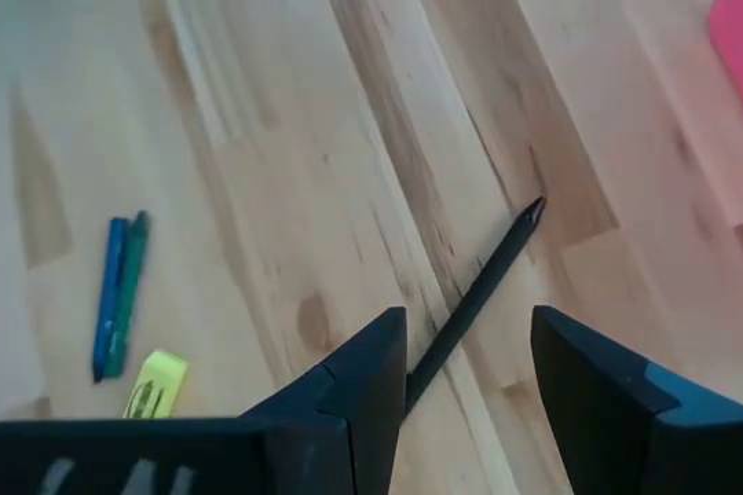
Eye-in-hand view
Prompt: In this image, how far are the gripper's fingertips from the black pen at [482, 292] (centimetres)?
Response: 9.8 centimetres

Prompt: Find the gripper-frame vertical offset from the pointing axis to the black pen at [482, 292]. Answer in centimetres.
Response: 3.6 centimetres down

